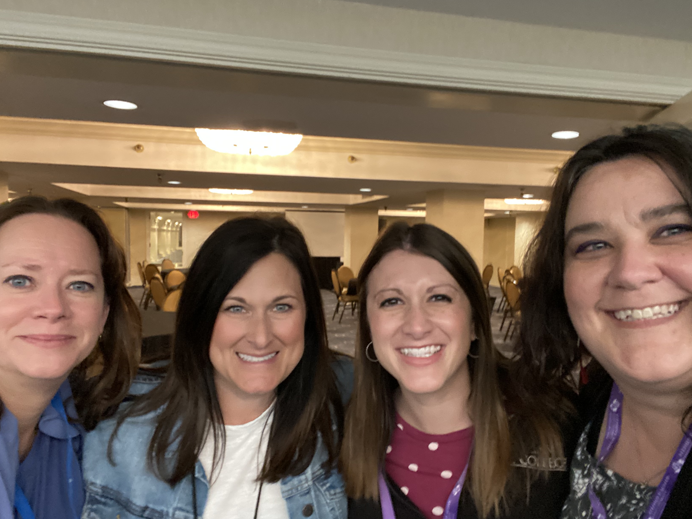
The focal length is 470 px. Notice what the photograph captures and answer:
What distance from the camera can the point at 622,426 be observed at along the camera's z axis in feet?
3.65

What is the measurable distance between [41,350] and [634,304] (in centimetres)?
133

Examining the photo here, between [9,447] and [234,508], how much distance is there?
0.56 metres

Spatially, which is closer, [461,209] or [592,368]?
[592,368]

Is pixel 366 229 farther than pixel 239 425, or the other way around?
pixel 366 229

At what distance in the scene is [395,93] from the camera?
2.44 m

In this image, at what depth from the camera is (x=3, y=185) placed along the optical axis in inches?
248

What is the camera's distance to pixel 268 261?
4.40ft

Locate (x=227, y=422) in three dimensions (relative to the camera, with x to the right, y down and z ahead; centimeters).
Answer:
(-34, 48, 135)

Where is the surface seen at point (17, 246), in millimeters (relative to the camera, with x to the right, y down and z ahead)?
(-810, -31, 1177)

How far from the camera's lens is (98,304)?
1.27 m

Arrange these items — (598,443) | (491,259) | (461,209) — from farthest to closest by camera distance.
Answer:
(491,259) > (461,209) > (598,443)

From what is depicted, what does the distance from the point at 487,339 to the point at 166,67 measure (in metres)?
1.81

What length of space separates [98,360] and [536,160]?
6422mm

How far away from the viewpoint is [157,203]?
1229cm

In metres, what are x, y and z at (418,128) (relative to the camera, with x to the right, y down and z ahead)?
(0.58, -1.04, 3.77)

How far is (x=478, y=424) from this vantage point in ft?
4.09

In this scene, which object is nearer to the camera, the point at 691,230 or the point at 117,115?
the point at 691,230

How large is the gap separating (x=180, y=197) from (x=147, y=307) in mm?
2476

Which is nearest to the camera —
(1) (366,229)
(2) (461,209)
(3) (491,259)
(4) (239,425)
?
(4) (239,425)

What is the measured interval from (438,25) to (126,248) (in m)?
14.5

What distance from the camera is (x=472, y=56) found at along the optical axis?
2.37m

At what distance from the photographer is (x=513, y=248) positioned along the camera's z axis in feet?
61.3
